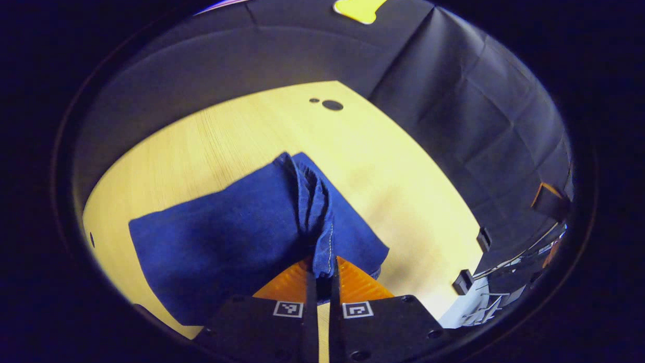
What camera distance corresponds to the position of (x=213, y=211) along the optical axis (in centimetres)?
17.8

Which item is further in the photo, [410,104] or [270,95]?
[410,104]

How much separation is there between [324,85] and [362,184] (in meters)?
0.372

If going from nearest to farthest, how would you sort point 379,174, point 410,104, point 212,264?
point 212,264 → point 379,174 → point 410,104

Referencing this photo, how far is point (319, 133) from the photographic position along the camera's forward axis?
0.324m

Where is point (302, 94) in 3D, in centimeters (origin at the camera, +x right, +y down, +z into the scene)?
(-5.2, -25.9, 38.1)

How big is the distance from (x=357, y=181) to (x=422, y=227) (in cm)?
16.1

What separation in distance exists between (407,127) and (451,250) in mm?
582

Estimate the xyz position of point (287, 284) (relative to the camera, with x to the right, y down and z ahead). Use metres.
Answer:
(-0.024, 0.077, 0.089)

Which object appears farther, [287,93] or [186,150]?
[287,93]

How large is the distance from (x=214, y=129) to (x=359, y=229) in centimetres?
33.3

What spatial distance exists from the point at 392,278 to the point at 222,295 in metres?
0.238

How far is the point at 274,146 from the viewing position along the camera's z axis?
28.4 centimetres

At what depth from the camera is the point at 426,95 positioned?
491mm

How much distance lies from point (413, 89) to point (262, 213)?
0.720m

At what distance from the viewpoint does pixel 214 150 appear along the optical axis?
0.247m

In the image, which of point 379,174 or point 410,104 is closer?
point 379,174

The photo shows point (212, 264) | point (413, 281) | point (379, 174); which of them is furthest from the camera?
point (379, 174)

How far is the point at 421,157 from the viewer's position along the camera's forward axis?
36.0 centimetres

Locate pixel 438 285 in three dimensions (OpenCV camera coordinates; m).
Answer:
(0.228, 0.230, 0.204)

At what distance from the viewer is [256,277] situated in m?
0.143

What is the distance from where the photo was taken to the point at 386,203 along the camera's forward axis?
272 mm

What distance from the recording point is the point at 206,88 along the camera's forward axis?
223 mm
